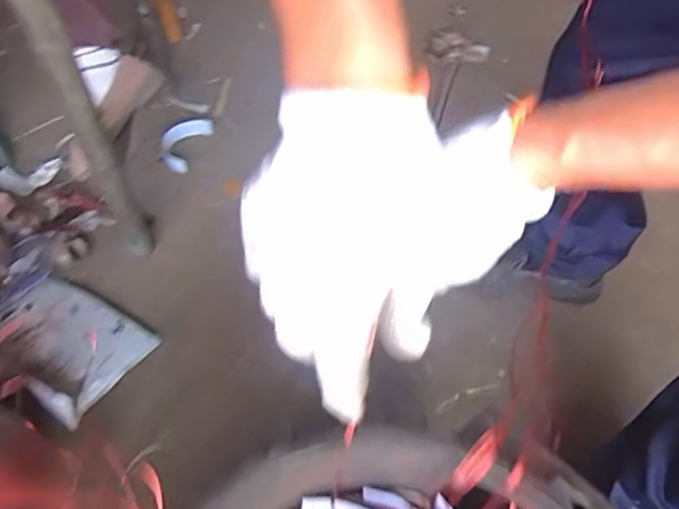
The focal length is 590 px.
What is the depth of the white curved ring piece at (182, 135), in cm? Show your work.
Edges: (208, 117), (171, 170)
Physical span ≈ 13.8 cm
Span in pixels = √((208 − 171)² + (170 − 117)²) = 65 px
Distance = focal length × physical span ÷ span in pixels = 590 × 13.8 ÷ 65 = 125.3 cm
